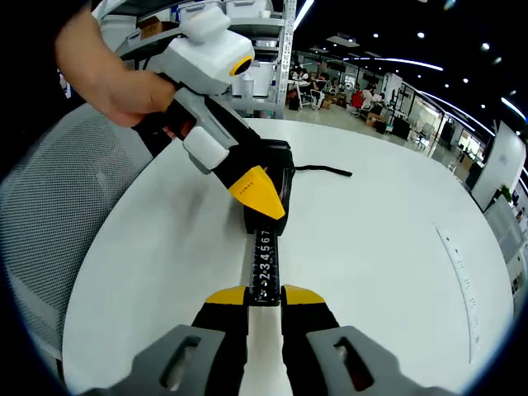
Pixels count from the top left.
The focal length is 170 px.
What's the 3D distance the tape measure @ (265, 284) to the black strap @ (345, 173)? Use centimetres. About 25.1 centimetres.
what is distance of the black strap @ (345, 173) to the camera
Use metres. It's about 0.290 metres away.
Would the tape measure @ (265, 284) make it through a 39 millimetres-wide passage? yes
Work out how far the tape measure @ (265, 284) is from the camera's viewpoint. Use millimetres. Roughly 118 millimetres from the viewpoint.
